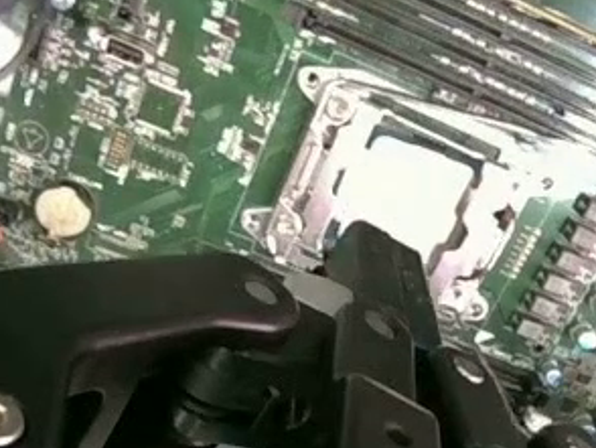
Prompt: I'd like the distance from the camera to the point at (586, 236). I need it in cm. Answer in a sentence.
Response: The z-distance from the camera to the point at (586, 236) is 30.1 cm.

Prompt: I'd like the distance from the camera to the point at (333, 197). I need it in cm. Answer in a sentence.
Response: The z-distance from the camera to the point at (333, 197) is 29.7 cm.

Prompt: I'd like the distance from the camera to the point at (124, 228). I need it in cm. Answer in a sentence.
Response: The z-distance from the camera to the point at (124, 228) is 31.0 cm.

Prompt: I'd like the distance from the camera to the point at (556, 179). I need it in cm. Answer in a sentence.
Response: The z-distance from the camera to the point at (556, 179) is 30.0 cm.

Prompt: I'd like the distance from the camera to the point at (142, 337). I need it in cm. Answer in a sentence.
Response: The z-distance from the camera to the point at (142, 337) is 9.7 cm.

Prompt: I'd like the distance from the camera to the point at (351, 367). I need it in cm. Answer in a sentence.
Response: The z-distance from the camera to the point at (351, 367) is 10.8 cm.

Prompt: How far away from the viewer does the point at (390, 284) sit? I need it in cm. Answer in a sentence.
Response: Seen from the camera, the point at (390, 284) lies at a depth of 14.7 cm.

